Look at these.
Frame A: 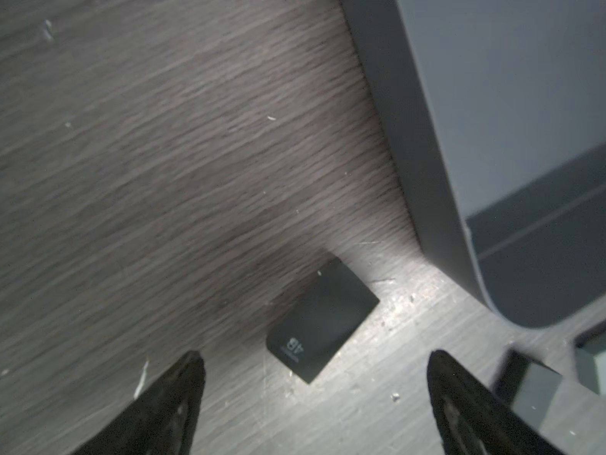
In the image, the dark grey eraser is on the right.
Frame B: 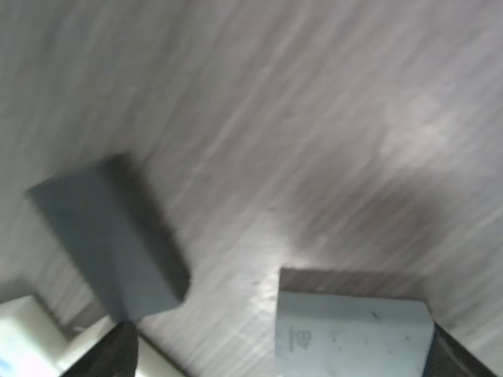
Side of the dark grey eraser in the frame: left.
